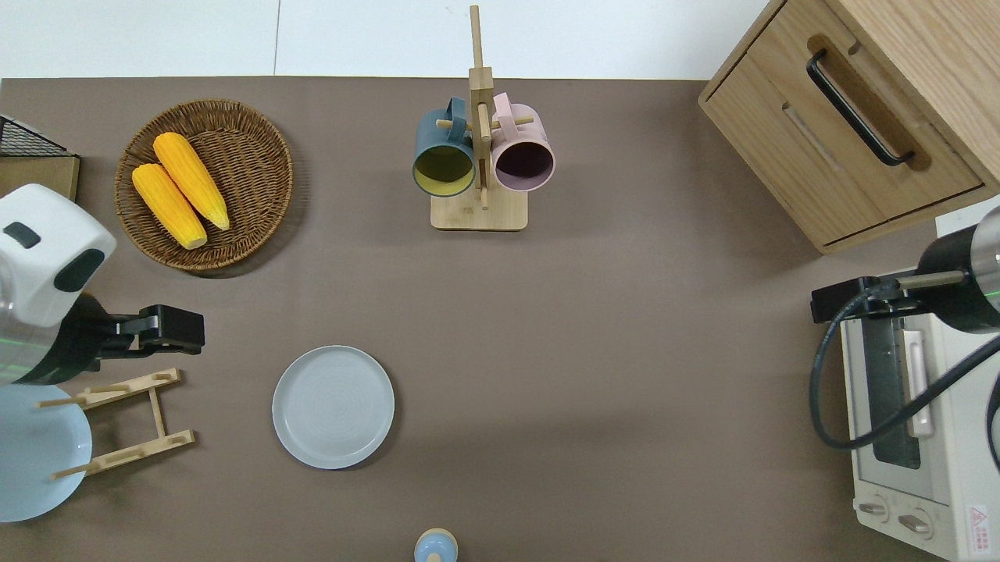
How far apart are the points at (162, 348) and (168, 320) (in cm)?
4.5
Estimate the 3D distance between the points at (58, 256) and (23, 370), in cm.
8.5
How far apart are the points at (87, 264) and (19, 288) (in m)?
0.037
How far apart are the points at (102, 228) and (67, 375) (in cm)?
11.7
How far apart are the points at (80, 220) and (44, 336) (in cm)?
7.4
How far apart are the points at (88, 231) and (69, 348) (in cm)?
8.8
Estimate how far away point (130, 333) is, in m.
0.418
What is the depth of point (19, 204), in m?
0.336
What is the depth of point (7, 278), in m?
0.310
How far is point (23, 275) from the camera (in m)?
0.317
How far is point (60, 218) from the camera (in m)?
0.337
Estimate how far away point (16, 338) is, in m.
0.315
